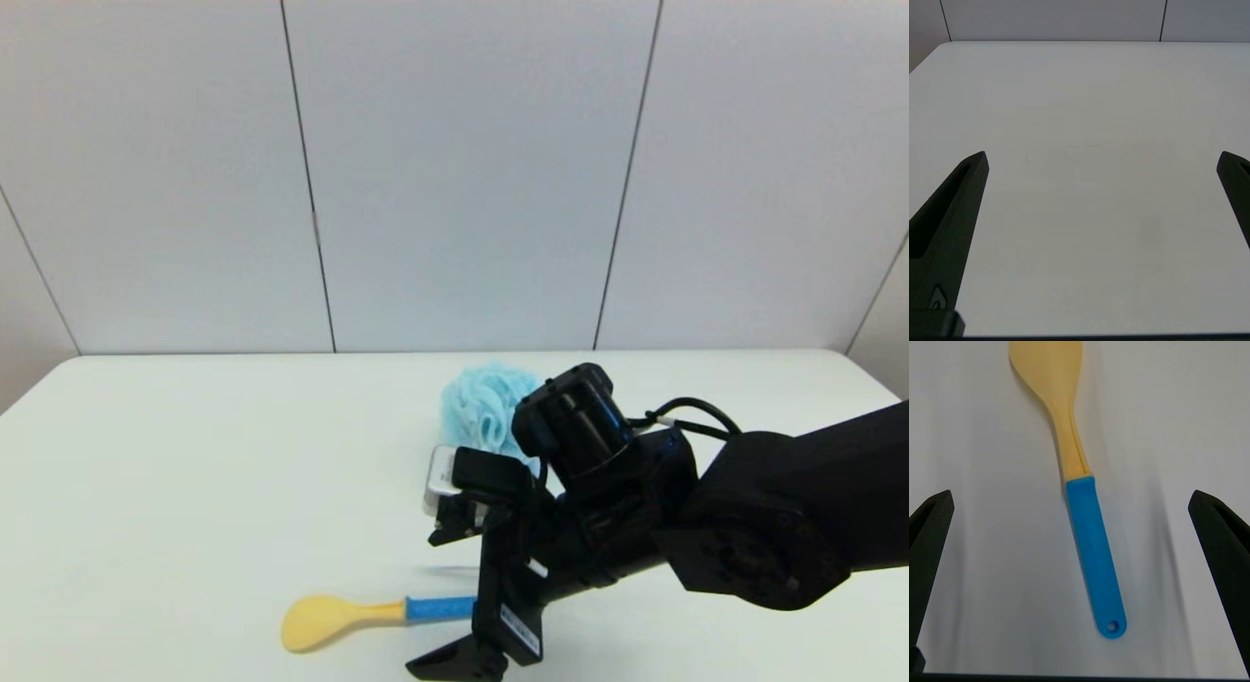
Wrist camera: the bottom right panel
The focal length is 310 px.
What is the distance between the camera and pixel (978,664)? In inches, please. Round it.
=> 6 inches.
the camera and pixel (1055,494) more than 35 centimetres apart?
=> No.
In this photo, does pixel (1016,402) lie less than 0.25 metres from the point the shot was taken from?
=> Yes.
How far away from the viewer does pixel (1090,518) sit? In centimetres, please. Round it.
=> 16 centimetres.
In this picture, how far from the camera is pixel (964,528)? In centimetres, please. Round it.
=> 16 centimetres.
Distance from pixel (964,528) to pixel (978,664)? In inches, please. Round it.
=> 3 inches.
